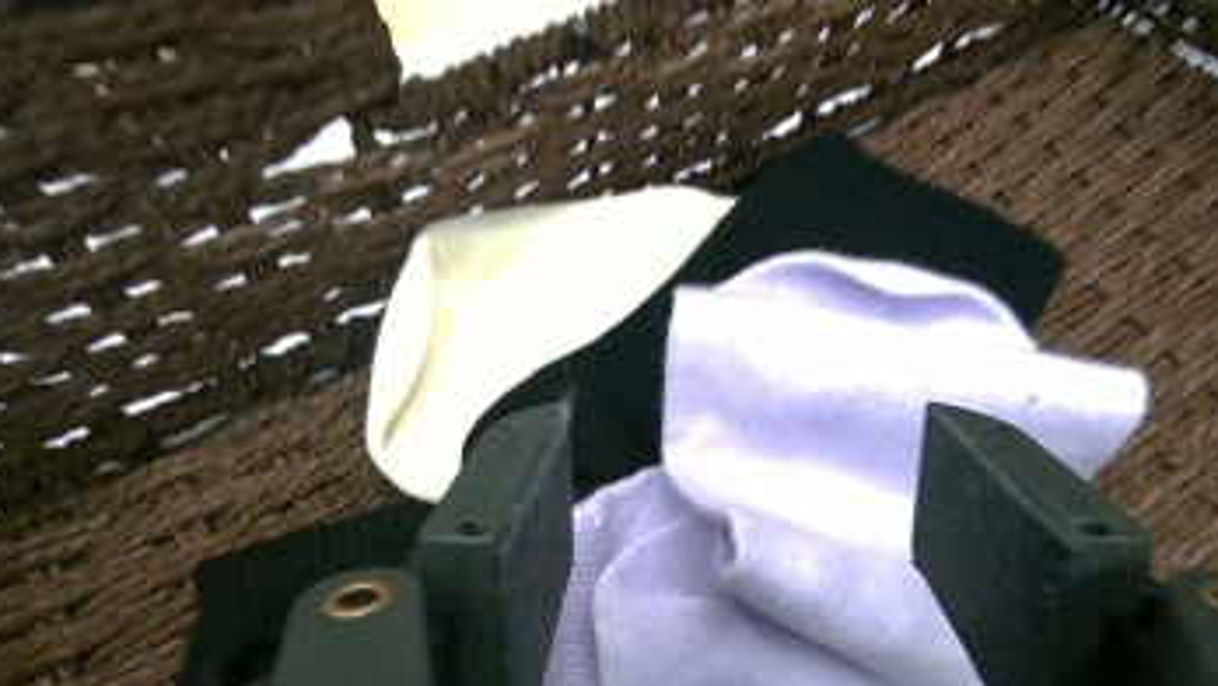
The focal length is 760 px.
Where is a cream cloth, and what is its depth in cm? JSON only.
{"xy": [502, 316], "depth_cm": 16.9}
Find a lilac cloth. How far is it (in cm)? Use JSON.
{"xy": [799, 421], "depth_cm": 13.3}
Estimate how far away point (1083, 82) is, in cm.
23.4
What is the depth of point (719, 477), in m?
0.133
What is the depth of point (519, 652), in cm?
7.7
